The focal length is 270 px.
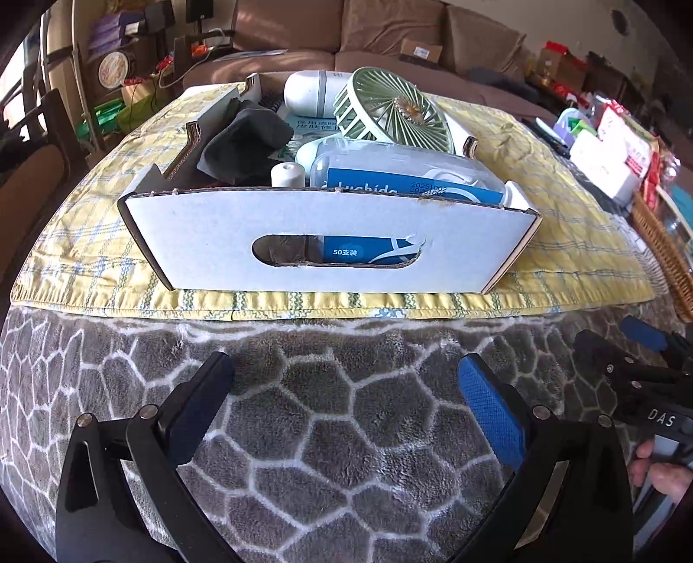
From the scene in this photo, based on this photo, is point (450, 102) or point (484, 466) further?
point (450, 102)

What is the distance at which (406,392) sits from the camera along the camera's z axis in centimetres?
11.0

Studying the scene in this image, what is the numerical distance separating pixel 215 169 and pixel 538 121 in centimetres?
79.4

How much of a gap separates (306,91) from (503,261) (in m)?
0.207

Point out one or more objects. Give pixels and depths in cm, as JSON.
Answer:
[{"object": "fan", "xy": [394, 108], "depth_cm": 13.1}, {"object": "box", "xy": [329, 234], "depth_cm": 9.7}]

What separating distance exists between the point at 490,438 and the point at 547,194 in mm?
316

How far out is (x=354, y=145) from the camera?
105 mm

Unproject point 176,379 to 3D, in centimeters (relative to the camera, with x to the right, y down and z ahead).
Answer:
(-7.9, 4.7, 10.0)

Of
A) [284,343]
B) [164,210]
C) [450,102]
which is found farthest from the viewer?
[450,102]

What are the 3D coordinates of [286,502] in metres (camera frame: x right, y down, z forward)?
(-0.023, 0.088, 0.076)

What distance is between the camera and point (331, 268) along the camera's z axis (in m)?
0.116

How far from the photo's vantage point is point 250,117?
12.6 cm

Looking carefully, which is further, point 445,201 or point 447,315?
point 447,315

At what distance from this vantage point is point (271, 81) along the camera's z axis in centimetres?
23.1

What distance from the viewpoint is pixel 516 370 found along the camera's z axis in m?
0.119

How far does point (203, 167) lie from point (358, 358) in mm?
119

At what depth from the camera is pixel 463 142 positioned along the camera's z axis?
0.478 ft

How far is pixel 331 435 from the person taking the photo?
0.096 meters
